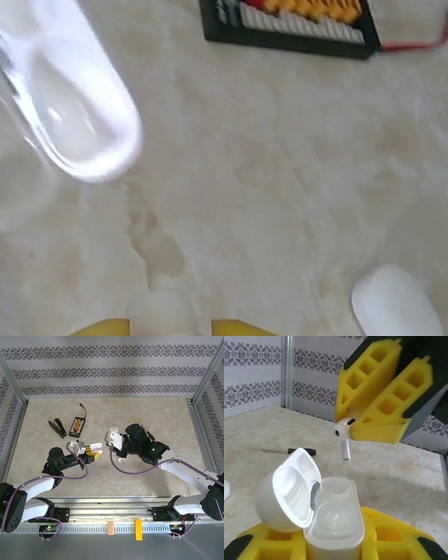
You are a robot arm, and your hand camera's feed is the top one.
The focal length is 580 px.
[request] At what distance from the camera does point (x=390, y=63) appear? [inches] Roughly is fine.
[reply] 19 in
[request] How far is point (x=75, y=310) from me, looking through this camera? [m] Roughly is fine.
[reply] 0.30 m
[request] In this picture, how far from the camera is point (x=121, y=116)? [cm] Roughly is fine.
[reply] 11 cm
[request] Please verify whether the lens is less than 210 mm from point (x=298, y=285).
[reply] no
